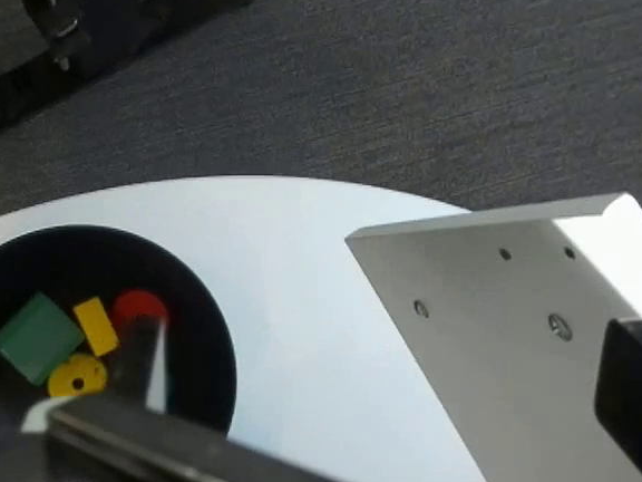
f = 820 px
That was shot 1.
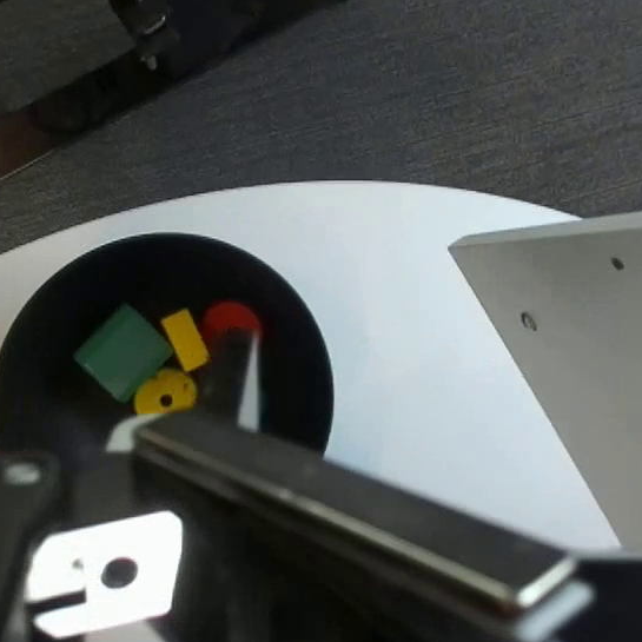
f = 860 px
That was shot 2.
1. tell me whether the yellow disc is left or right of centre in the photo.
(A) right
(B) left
B
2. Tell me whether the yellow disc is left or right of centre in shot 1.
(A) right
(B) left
B
